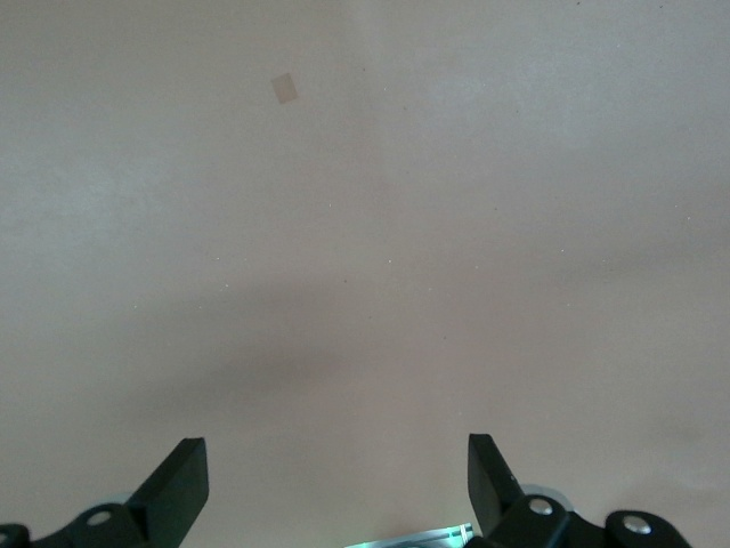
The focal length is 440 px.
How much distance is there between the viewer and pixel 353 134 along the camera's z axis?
0.525 meters

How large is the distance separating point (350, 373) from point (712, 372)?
487 millimetres

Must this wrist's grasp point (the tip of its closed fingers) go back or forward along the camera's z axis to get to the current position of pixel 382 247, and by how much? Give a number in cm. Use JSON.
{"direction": "forward", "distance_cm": 39.1}

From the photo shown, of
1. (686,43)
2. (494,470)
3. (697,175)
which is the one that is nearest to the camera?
(494,470)

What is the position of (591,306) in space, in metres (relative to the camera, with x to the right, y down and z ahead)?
(0.289, 0.036, 0.571)

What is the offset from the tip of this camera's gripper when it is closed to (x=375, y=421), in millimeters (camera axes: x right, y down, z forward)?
(20, 135, 446)

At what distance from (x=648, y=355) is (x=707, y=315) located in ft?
0.292

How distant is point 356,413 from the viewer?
1.995ft

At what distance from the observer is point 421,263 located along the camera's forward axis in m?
0.560

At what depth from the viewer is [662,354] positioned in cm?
58.5

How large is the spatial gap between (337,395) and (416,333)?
0.455ft

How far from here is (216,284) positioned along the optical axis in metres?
0.568

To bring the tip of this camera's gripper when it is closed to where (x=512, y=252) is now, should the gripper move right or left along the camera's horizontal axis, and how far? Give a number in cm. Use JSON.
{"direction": "right", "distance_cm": 19.2}

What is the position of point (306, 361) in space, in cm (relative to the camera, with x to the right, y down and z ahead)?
(-8.3, 11.0, 59.1)

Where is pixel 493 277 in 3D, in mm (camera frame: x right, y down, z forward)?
(159, -1, 564)

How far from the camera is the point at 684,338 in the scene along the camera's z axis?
1.900 feet

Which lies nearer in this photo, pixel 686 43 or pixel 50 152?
pixel 686 43

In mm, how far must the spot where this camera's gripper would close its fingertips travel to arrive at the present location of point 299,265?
412

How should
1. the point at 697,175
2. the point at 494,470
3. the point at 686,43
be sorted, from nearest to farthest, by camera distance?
the point at 494,470 < the point at 686,43 < the point at 697,175

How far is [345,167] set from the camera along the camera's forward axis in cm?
53.4

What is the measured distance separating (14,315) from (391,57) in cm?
58.6

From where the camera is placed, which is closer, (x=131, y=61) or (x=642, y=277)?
(x=131, y=61)

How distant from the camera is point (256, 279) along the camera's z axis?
22.30 inches

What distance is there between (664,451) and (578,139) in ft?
1.479

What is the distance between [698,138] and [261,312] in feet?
1.889

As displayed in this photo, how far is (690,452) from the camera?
2.024 ft

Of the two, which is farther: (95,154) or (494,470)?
(95,154)
